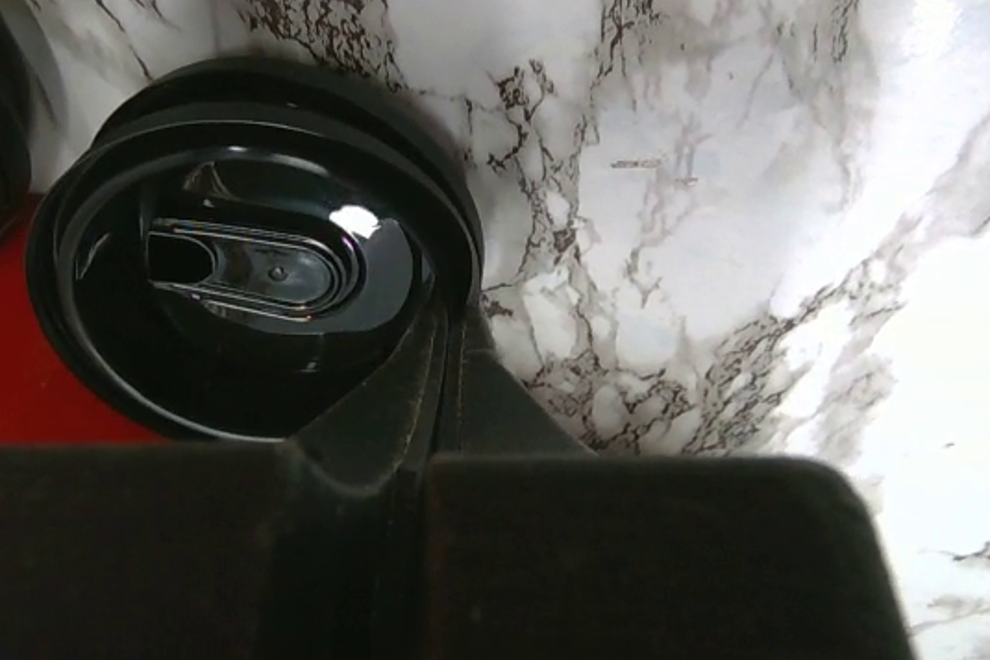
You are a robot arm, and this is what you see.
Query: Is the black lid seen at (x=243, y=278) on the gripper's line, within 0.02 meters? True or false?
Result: false
